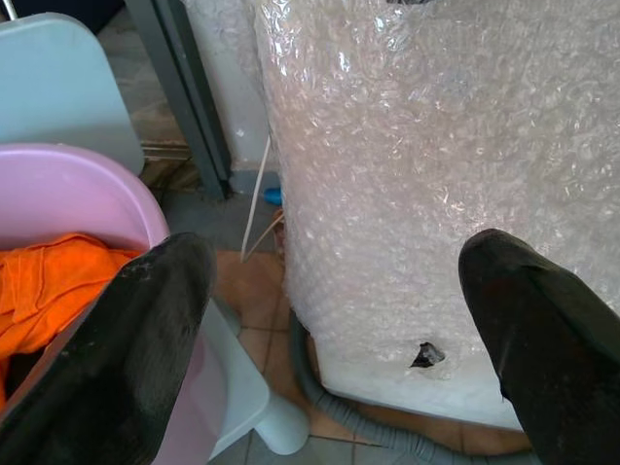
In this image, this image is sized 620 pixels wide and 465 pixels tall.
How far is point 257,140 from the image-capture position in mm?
918

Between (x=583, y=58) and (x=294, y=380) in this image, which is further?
(x=294, y=380)

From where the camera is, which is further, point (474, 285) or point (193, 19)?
point (193, 19)

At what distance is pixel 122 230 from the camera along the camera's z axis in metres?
0.347

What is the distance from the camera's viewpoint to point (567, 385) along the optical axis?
0.199 feet

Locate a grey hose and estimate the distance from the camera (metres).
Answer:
(359, 428), 0.725 metres

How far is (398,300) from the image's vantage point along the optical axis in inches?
9.45

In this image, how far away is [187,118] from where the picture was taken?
85.3cm

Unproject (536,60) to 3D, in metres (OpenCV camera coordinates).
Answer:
(0.075, -0.057, 0.130)

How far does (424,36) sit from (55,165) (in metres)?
0.322

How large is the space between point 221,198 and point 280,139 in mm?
845

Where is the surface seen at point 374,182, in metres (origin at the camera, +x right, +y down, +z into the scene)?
(0.029, -0.023, 0.182)

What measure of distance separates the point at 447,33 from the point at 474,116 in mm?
32

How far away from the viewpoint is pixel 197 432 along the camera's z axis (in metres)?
0.409

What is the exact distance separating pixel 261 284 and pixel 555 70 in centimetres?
81.2

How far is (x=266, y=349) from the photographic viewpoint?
0.833 meters

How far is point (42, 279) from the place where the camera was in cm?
34.8
